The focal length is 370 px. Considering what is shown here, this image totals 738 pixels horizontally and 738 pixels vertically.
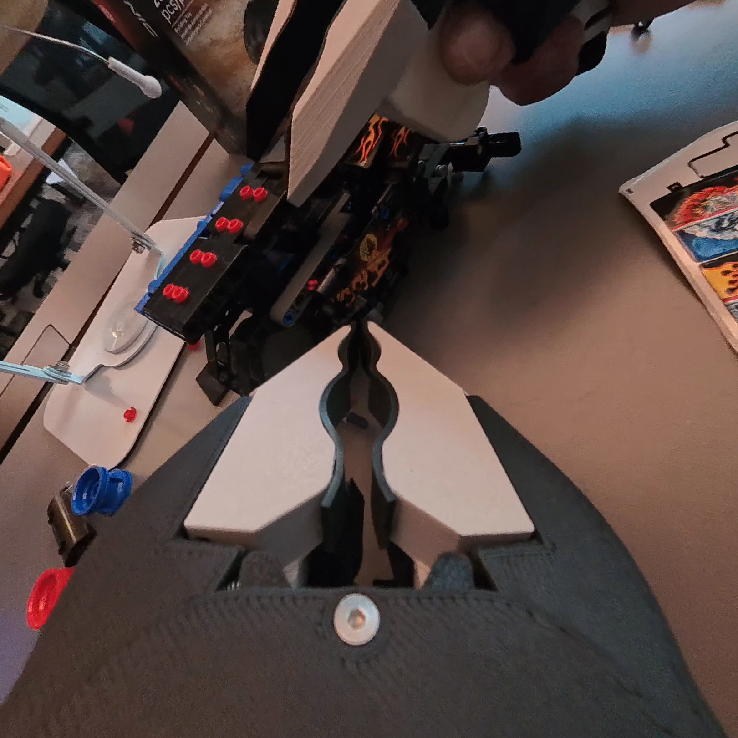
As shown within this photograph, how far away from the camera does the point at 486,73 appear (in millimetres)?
118

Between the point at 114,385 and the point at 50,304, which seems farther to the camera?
the point at 50,304

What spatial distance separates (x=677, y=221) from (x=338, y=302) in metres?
0.13

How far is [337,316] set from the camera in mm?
151

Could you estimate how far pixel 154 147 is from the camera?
48.7 centimetres

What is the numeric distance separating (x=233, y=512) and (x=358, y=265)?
0.358ft

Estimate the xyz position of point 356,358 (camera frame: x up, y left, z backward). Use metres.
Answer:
(0.004, 0.005, -0.132)

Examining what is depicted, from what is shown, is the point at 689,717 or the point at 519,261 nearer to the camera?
the point at 689,717

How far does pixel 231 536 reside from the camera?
0.06 metres

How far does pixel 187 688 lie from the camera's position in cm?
4.3

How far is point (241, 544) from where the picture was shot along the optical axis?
62mm

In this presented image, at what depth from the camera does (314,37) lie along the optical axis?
0.14 metres

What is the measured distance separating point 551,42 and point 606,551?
0.17 metres

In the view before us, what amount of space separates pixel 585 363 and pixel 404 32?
0.12 m

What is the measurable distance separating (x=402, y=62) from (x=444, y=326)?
4.03 inches

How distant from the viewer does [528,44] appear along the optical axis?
0.12 m

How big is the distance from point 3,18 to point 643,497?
362mm

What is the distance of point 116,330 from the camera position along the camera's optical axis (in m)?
0.31

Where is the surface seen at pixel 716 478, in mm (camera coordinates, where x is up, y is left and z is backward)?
(-33, -105, -114)

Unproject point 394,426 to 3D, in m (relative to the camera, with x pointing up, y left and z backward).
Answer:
(-0.013, -0.006, -0.086)

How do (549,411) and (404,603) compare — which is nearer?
(404,603)

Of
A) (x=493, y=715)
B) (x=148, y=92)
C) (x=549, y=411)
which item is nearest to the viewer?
(x=493, y=715)

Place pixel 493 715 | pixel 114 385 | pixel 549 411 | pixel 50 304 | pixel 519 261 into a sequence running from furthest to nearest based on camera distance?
pixel 50 304, pixel 114 385, pixel 519 261, pixel 549 411, pixel 493 715
